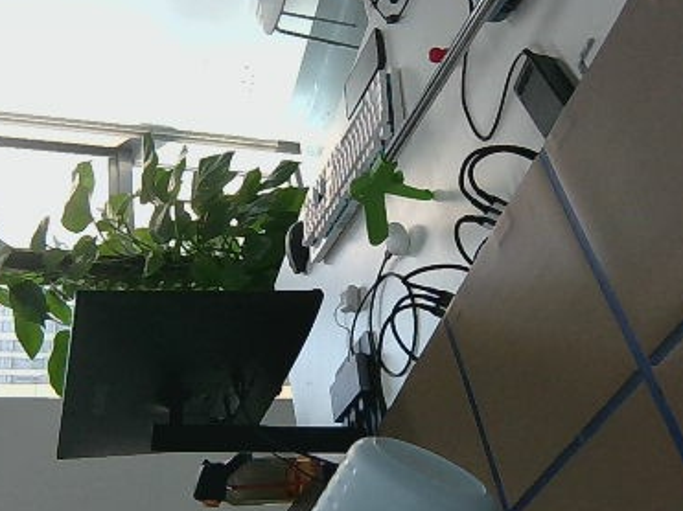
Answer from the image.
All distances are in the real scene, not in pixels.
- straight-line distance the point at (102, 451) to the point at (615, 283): 981 millimetres
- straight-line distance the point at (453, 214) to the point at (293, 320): 262 millimetres
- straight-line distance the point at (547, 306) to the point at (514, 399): 100 millimetres
